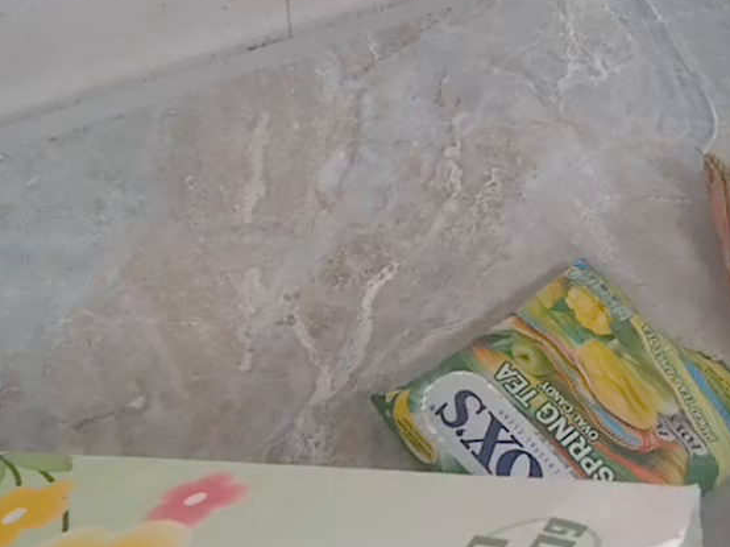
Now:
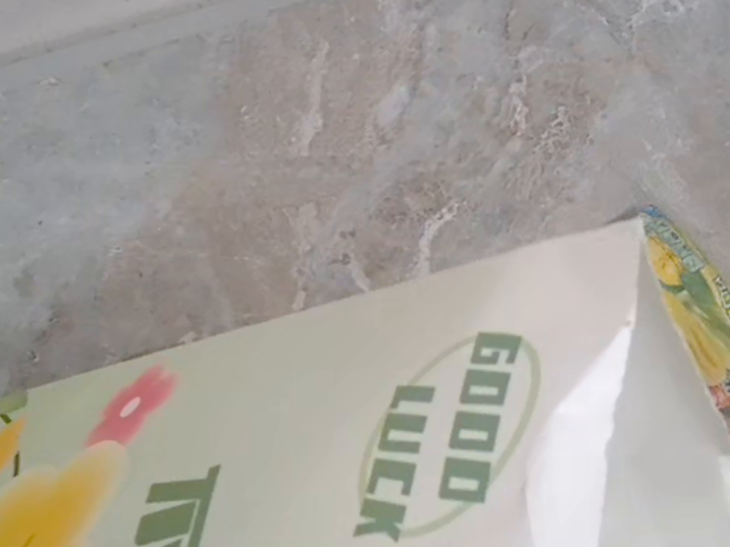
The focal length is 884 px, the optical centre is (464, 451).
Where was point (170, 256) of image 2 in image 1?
[117, 323]
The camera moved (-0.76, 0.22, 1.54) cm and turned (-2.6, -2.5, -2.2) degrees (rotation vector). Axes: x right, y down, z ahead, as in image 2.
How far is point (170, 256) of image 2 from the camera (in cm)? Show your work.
Match in image 1: (117, 323)
Lens distortion: small, but non-square pixels can throw off triangulation
Estimated depth ≈ 42.2 cm
